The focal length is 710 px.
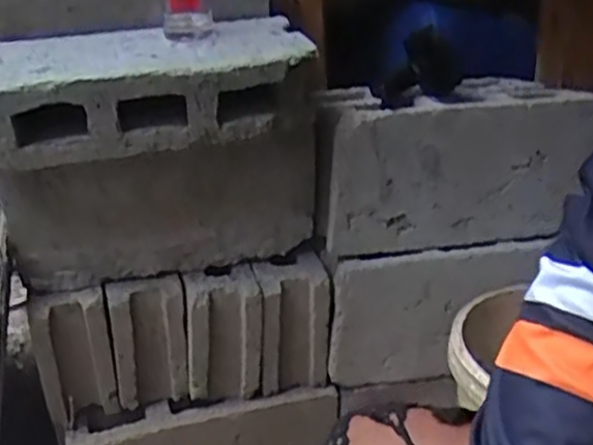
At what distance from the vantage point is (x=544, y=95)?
103.6cm

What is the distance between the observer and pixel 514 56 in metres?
1.314

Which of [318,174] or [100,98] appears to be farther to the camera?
[318,174]

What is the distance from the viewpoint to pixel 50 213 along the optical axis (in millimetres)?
881

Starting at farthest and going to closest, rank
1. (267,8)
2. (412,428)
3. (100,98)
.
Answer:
1. (267,8)
2. (100,98)
3. (412,428)

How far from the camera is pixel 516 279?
1.039m

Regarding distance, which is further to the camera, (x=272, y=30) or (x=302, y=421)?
(x=302, y=421)

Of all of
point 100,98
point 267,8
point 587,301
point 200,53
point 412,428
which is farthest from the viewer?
point 267,8

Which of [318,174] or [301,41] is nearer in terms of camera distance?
[301,41]

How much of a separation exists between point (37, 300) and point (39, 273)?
0.117 feet

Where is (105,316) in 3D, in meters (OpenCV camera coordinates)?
(-0.255, 0.125, 0.935)

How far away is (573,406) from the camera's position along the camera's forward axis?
0.377 meters

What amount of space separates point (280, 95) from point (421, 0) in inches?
15.01

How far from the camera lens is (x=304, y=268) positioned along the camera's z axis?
3.356 feet

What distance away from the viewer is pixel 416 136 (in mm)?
969

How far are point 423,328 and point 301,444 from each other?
10.30 inches

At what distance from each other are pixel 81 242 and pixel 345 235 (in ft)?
1.165

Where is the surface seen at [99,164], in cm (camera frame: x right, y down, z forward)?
(-23.4, -7.0, 83.5)

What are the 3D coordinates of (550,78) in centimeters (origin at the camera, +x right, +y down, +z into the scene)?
(43.2, -24.6, 122.9)

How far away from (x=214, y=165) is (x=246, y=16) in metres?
0.273

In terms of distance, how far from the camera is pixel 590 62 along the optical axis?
1.251 metres

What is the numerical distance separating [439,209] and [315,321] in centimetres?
23.8

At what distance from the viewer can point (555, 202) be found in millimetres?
1038
